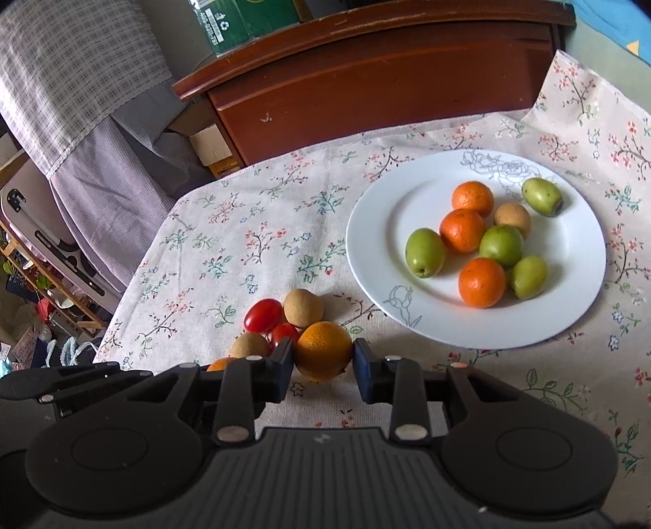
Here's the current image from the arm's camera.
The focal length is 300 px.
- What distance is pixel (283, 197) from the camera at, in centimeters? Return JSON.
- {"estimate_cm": 32.6}
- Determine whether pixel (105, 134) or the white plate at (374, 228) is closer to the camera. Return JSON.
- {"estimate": "white plate at (374, 228)"}
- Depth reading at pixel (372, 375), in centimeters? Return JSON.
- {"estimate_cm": 9.7}
